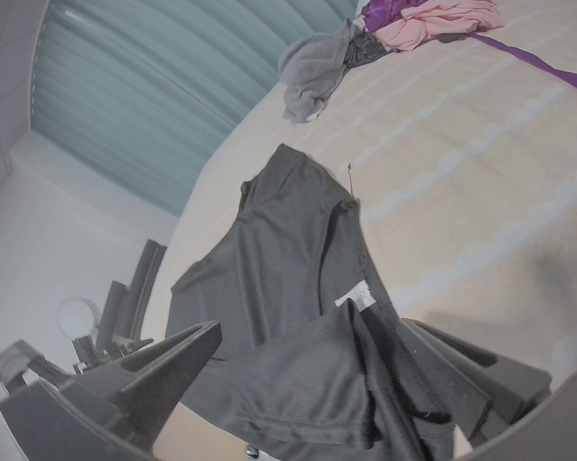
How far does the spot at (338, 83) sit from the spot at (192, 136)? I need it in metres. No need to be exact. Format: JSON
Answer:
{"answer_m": 1.73}
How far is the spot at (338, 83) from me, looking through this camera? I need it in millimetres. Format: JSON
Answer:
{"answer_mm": 347}
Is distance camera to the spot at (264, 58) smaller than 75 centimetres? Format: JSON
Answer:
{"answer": false}
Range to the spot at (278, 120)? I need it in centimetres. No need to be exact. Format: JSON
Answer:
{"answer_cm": 51}
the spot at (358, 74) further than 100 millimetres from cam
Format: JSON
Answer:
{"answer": true}
